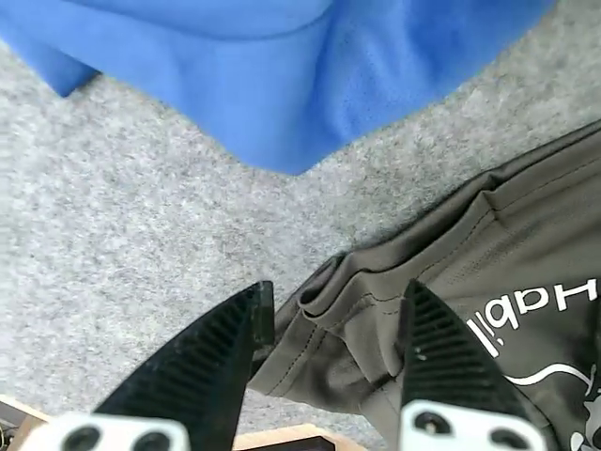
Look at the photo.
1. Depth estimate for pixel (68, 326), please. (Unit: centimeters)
about 19.8 cm
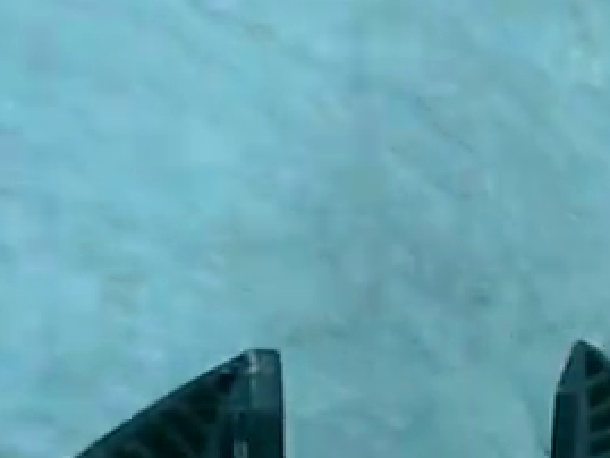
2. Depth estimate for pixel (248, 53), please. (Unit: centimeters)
about 21.6 cm
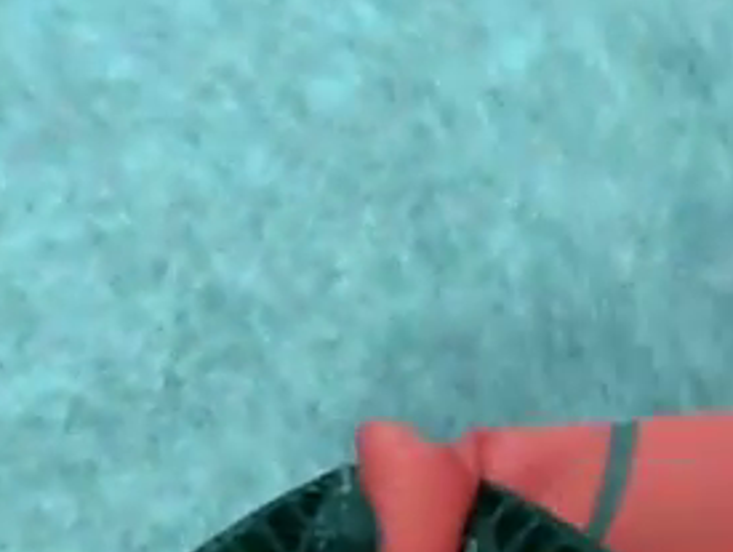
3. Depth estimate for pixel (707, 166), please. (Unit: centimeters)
about 14.8 cm
